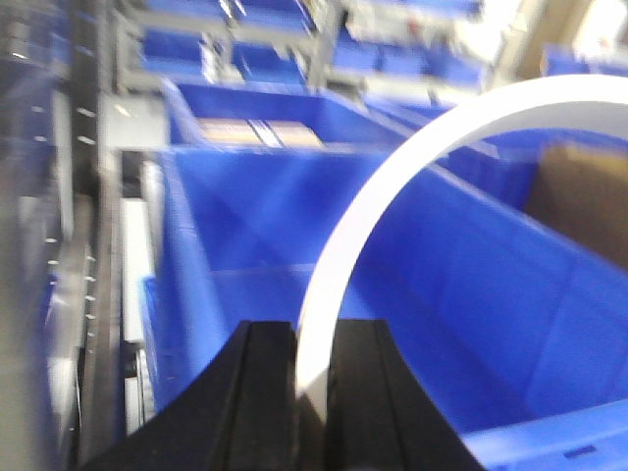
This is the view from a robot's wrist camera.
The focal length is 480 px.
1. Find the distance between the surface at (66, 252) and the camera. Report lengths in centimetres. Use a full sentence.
In this image, the depth of the surface at (66, 252) is roughly 62.2 centimetres.
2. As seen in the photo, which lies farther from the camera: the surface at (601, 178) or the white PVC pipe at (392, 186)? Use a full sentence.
Depth comparison of the surface at (601, 178) and the white PVC pipe at (392, 186): the farther is the surface at (601, 178).
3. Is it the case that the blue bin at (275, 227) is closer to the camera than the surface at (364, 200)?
no
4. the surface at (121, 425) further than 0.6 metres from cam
no
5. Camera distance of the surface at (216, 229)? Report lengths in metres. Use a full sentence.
The depth of the surface at (216, 229) is 0.550 metres.
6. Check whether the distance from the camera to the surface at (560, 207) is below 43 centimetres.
no
